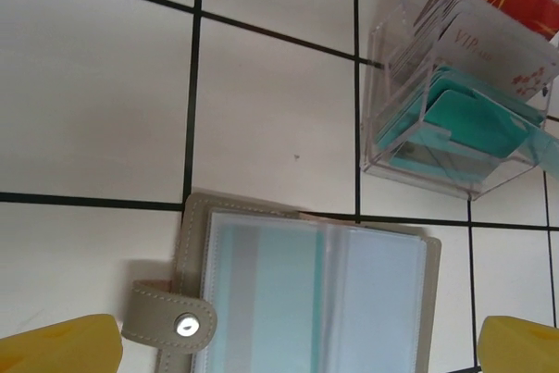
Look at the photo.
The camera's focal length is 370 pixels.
Q1. Considering only up and down in the image, which one takes the gripper toward the tiles?
A1. up

Q2. Need to move the gripper toward the tiles — which way sideways should it go?
A2. left

Q3. Does moving the gripper forward 4cm result in the fingertips passing the card holder near (305, 317)?
A3. no

Q4. Is 30cm of forward travel enough to carry the fingertips beyond the point where they line up with the tiles?
A4. yes

Q5. For the card holder near (305, 317) to reach the tiles, which vertical direction in the image does it need to move?
A5. up

